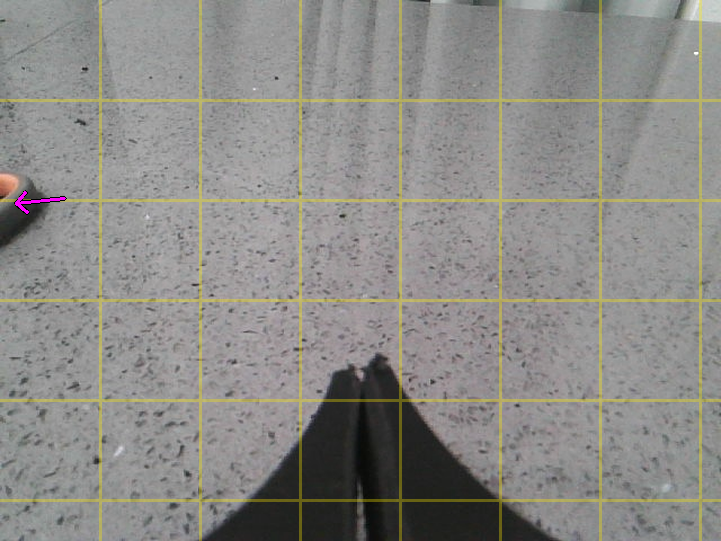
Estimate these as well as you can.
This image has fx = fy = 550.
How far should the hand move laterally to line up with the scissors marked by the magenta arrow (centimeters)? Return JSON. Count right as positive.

{"right_cm": -14.0}

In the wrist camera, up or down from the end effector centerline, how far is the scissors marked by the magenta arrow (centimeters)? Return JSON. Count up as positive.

{"up_cm": 1.3}

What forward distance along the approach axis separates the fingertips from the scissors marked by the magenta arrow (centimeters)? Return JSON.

{"estimate_cm": 12.3}

